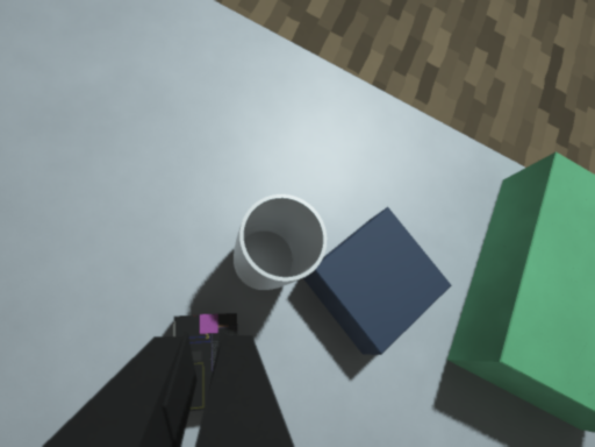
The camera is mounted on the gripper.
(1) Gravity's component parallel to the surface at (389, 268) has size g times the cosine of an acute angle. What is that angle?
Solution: 90 degrees
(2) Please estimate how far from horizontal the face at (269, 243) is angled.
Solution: 0 degrees
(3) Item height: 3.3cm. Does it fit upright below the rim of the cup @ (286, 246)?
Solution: Yes
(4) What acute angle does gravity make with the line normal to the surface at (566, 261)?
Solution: 0 degrees
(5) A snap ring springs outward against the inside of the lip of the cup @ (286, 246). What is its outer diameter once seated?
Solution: 4.7cm
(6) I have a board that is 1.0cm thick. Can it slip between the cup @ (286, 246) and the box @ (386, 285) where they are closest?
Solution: No
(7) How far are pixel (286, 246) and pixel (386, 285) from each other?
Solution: 7.6cm
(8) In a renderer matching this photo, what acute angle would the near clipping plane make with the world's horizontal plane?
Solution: 21 degrees
